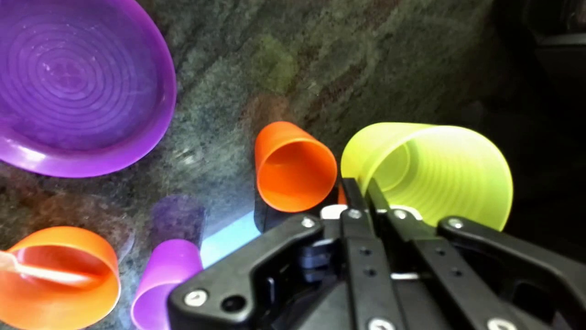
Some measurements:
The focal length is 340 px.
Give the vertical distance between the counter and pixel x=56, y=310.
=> 1.0 inches
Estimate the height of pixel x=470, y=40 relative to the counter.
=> 0.0 inches
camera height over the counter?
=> 13.7 inches
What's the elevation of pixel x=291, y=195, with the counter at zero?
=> 2.5 inches
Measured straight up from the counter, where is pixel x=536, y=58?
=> 1.4 inches
